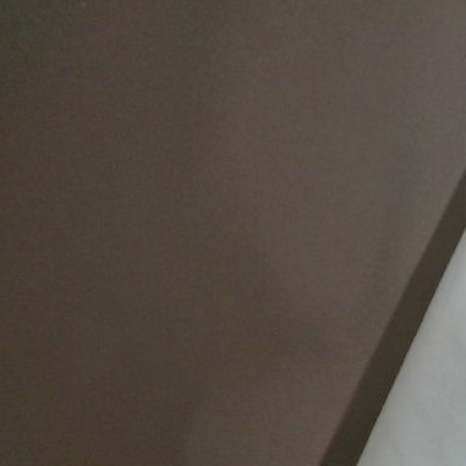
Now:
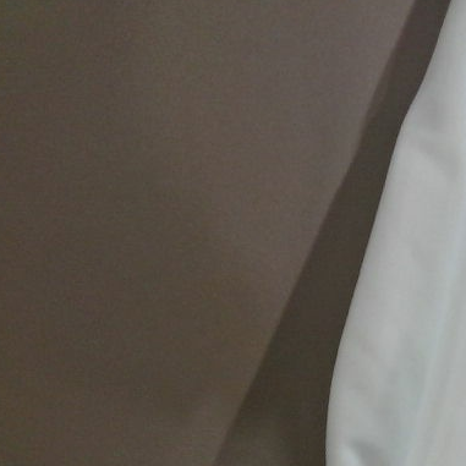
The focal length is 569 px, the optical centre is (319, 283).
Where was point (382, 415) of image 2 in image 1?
out of view
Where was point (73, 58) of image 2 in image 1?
[136, 173]
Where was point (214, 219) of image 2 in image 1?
[272, 350]
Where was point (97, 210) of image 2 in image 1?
[148, 337]
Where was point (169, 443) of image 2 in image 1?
out of view
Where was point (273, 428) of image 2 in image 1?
out of view
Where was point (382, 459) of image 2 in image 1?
out of view
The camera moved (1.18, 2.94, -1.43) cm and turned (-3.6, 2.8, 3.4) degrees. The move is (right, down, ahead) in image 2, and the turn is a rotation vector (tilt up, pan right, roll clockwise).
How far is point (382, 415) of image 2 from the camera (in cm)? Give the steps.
Same point in image 1: out of view, so can't triangulate
Estimated depth ≈ 16.5 cm
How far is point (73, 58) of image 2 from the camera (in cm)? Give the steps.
Same point in image 1: (136, 173)
Lens distortion: small
Corrected for the turn = (136, 173) rotated by (3.6, -2.8, -3.4) degrees = (94, 145)
Parallax in y = 145 − 58 = 87 px
Pixels from centre = 145 − 283 = -138 px
Depth = (focal length × move down − pixels from centre × move ahead) ÷ parallax = (569 × 2.94 − (-138) × (-1.43)) ÷ 87 = (1672.86 − 197.34) ÷ 87 = 1475.52 ÷ 87 = 17.0 cm
